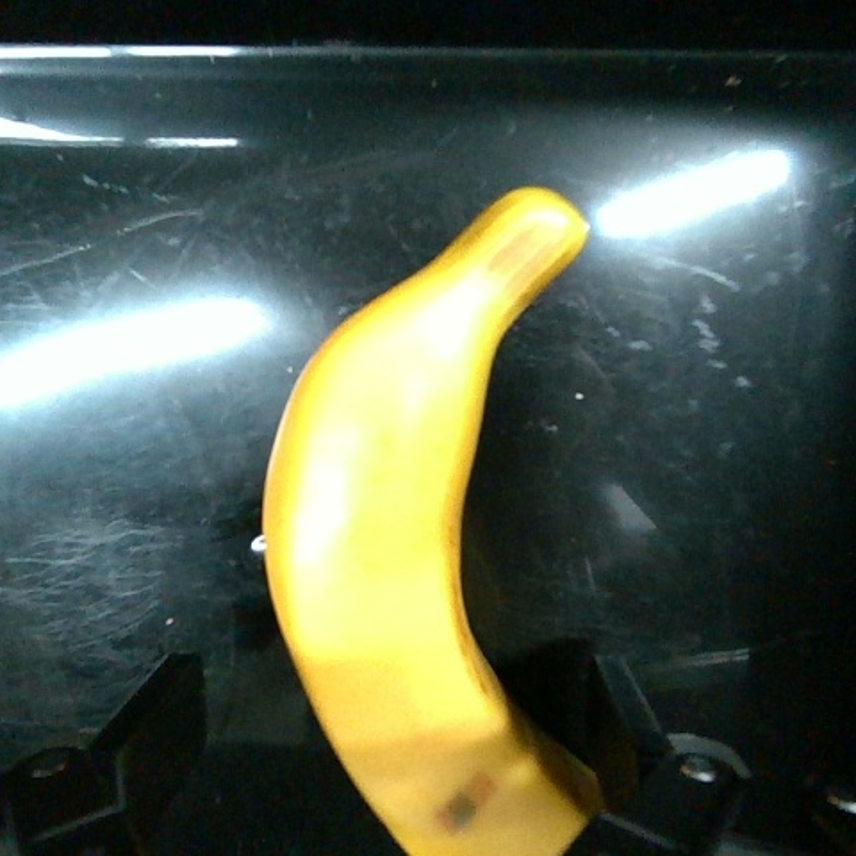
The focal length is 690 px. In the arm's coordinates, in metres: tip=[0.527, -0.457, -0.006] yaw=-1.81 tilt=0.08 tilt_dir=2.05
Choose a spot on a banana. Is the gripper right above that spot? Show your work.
Banana: pixel (375, 441)
Where the gripper would land: (395, 697)
Gap right in the picture ≈ 0.004 m
Gap up in the picture ≈ 0.068 m
Picture right, in the arm's axes = (cos(yaw), sin(yaw)) = (cos(-1.81), sin(-1.81)) = (-0.237, -0.972)
Picture up, in the arm's axes = (-sin(yaw), cos(yaw)) = (0.972, -0.237)
Move = gap right · picture right + gap up · picture up = 0.004 · (-0.237, -0.972) + 0.068 · (0.972, -0.237) = (0.065, -0.020) m
Goal = tip + move = (0.527, -0.457) + (0.065, -0.020) = (0.592, -0.477) m
Length of the move = √(0.065² + (-0.020)²) = 0.068 m
Lined up (within 0.02 m)? 0.068 ≥ 0.02, so no
